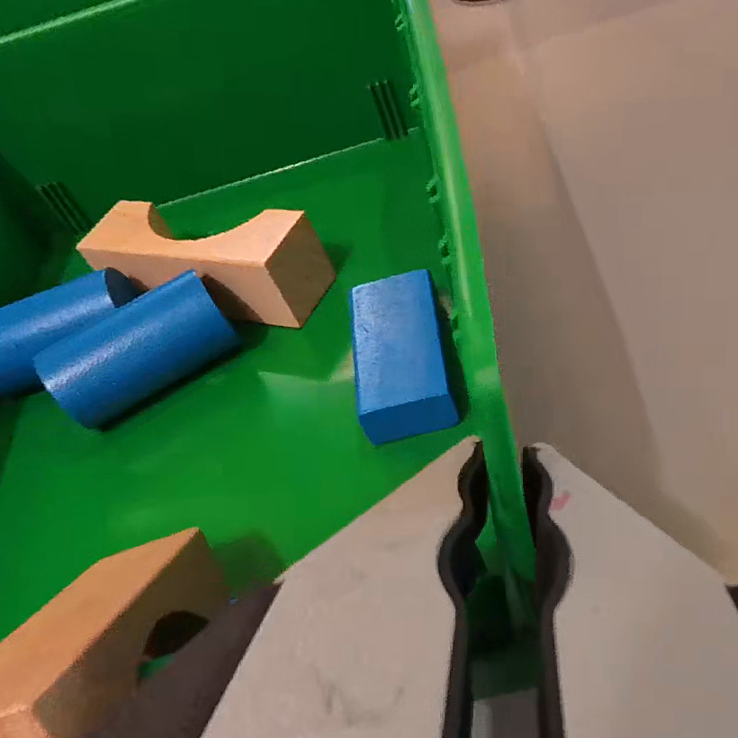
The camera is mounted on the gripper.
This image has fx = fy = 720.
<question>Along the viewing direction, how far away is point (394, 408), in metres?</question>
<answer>About 0.222 metres</answer>
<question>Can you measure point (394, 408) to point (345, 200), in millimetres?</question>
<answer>About 142 millimetres</answer>
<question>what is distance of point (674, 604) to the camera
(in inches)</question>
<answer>About 3.2 inches</answer>
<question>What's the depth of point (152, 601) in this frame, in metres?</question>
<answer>About 0.161 metres</answer>
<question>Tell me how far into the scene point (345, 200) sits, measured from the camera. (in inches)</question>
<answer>About 13.3 inches</answer>
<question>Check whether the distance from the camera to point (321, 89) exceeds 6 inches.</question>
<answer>Yes</answer>
